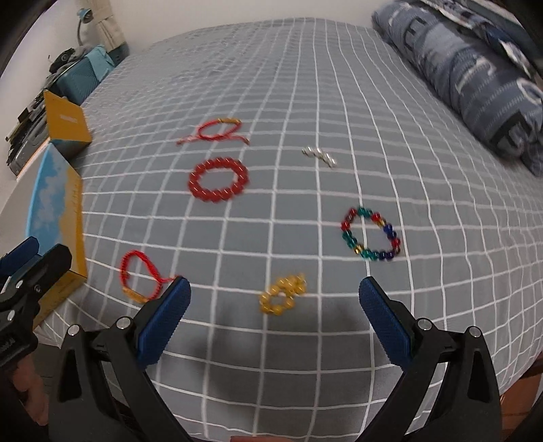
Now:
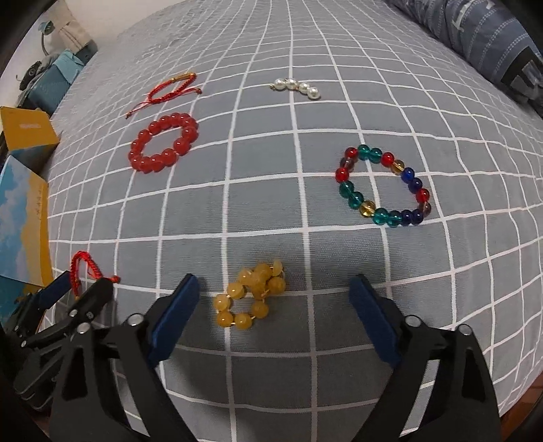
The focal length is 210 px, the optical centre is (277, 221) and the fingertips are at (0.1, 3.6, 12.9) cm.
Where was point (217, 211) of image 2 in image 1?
[264, 239]
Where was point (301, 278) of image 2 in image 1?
[315, 286]
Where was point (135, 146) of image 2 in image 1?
[193, 176]
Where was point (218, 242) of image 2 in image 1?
[264, 259]
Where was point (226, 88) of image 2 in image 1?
[268, 143]
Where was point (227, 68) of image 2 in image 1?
[267, 122]
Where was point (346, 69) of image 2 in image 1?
[358, 141]
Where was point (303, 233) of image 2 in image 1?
[318, 259]
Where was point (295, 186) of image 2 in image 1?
[315, 230]
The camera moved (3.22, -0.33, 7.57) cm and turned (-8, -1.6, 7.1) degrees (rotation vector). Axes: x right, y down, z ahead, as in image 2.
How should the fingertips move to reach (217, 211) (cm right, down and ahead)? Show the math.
In image 1: (264, 239)
Lens distortion: small
Without the rotation = (264, 239) rotated by (8, 1.6, -7.1) degrees = (270, 211)
Parallax in x = 270 − 217 = 53 px
Pixels from centre = 270 − 277 = -7 px
Depth = (focal length × move right − pixels from centre × move ahead) ÷ parallax = (210 × 3.22 − (-7) × 7.57) ÷ 53 = (676.2 − (-52.99)) ÷ 53 = 729.19 ÷ 53 = 13.8 cm
Right of the camera ≈ -4.1 cm
Down from the camera ≈ -0.7 cm
From the fingertips = (right, down, depth) − fingertips = (-4.1, -0.7, 13.8) − (0.1, 3.6, 12.9) = (-4.2, -4.3, 0.9) cm
Would closing now pinch that exact spot? no
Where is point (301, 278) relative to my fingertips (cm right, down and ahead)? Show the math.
In image 1: (315, 286)
Lens distortion: too large to triangulate
Depth ≈ 11.2 cm
Right of the camera = (x − centre x) × depth ÷ focal length = (301 − 277) × 11.2 ÷ 210 = 1.3 cm
Down from the camera = (y − centre y) × depth ÷ focal length = (278 − 221) × 11.2 ÷ 210 = 3.0 cm
From the fingertips = (right, down, depth) − fingertips = (1.3, 3.0, 11.2) − (0.1, 3.6, 12.9) = (1.2, -0.6, -1.7) cm
Would closing now pinch that exact spot? yes
